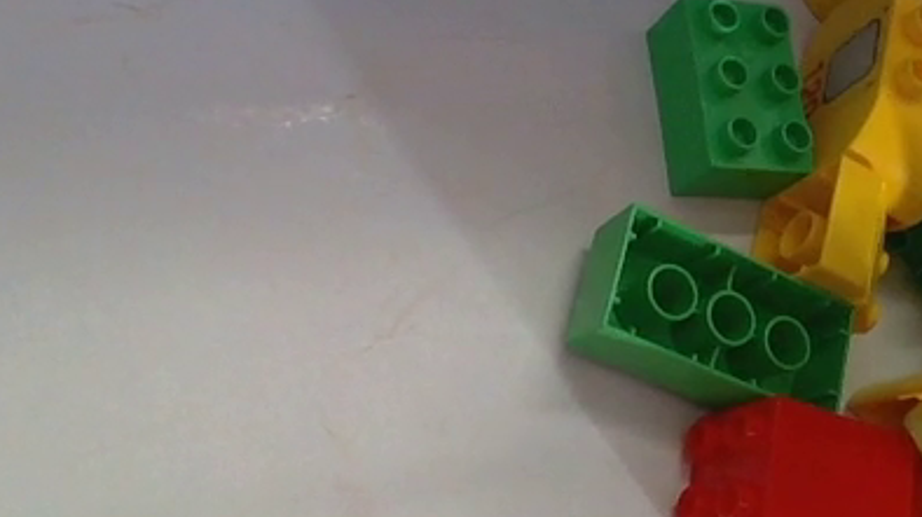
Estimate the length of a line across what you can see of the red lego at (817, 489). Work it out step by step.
Physical span ≈ 4.8 cm
Opposite edges: (688, 472), (908, 502)
Apparent span = sqrt((908 - 688)^2 + (502 - 472)^2) = 222 px
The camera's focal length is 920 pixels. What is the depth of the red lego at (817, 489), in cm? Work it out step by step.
Distance from the camera = focal length * physical span / apparent span = 920 * 4.8 / 222 = 19.9 cm
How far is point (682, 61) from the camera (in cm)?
23.4
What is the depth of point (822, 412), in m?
0.203
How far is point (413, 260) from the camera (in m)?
0.211
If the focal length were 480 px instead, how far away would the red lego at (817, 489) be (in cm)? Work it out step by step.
Distance from the camera = focal length * physical span / apparent span = 480 * 4.8 / 222 = 10.4 cm
